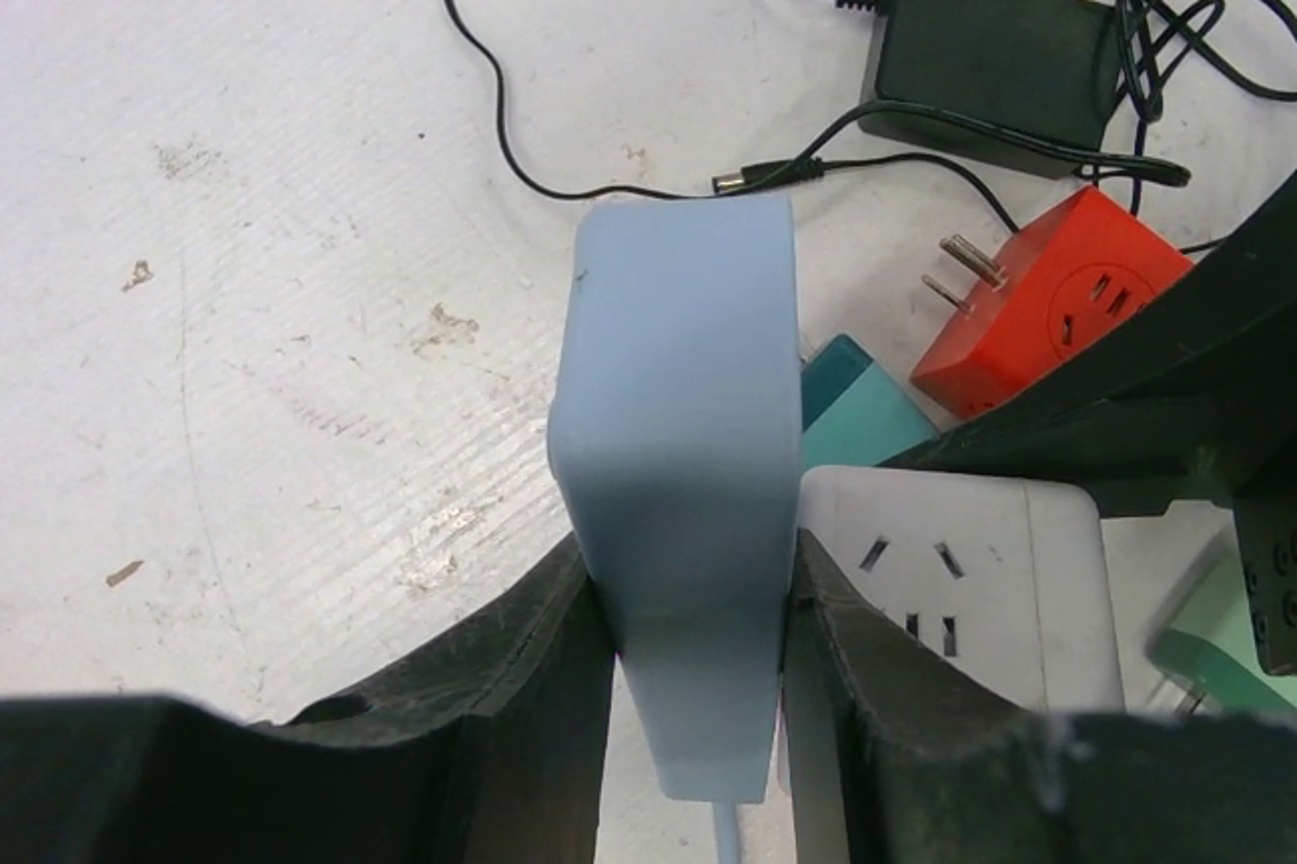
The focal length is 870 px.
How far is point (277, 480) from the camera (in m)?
0.269
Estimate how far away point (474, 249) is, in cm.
27.4
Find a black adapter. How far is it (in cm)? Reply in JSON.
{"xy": [997, 61], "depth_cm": 25.3}
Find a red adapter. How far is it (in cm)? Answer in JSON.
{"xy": [1067, 301], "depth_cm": 22.4}
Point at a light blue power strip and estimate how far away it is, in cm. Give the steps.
Position in the image: (678, 454)
Endpoints: (564, 500), (796, 500)
Size in pixels = 796 - 564 = 232 px
True size: about 2.7 cm
Depth = focal length * true size / size in pixels = 870 * 2.7 / 232 = 10.1 cm
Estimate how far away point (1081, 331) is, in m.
0.224
